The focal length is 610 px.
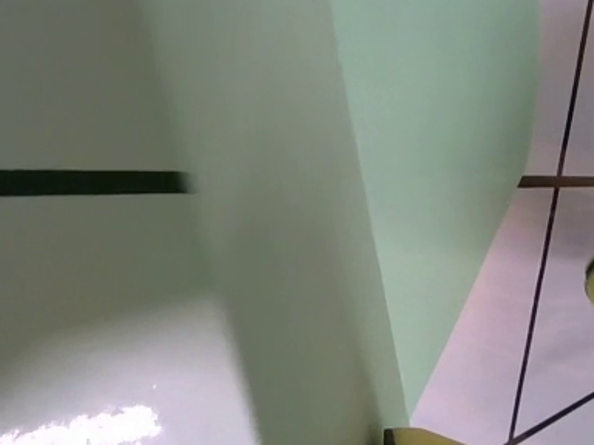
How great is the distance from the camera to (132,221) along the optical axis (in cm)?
10.7

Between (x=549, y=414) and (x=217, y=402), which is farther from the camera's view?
(x=549, y=414)

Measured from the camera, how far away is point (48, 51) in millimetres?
93

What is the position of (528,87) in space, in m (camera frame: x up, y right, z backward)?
(0.041, 0.069, -0.178)

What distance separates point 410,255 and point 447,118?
37 mm

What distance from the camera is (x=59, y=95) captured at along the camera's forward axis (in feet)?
0.313

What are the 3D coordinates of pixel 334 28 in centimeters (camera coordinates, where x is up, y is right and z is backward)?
(4.0, 0.8, -12.6)

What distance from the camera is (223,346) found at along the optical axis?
0.412ft

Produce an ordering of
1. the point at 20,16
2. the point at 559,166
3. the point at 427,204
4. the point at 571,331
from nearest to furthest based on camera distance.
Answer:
the point at 20,16, the point at 427,204, the point at 559,166, the point at 571,331

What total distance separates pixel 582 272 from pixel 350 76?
0.152 meters

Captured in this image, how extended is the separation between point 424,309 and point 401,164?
44 millimetres

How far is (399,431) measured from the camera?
0.085 m

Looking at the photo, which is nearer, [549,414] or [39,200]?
[39,200]

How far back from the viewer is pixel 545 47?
0.587 ft

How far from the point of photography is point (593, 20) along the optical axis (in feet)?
0.641

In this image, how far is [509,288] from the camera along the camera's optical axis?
7.74 inches

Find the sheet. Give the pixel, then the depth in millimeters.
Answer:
(423, 90), 148 millimeters

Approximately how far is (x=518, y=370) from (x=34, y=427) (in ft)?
0.547
